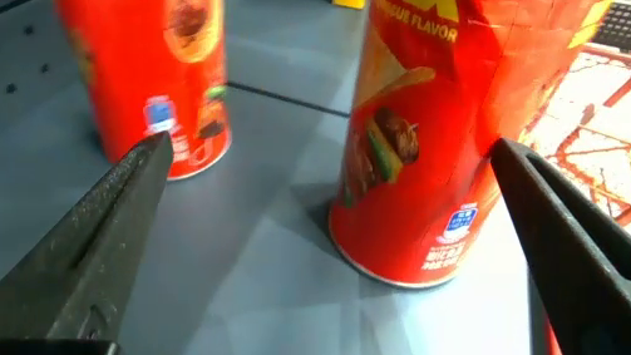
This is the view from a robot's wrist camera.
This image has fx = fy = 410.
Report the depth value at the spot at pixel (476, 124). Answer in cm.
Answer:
12 cm
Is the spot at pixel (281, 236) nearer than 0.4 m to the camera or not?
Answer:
Yes
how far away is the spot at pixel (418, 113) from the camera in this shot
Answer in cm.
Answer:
12 cm
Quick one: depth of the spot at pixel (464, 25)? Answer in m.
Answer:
0.10 m
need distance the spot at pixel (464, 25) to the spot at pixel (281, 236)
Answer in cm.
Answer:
12 cm
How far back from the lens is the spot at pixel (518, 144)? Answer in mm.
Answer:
121 mm
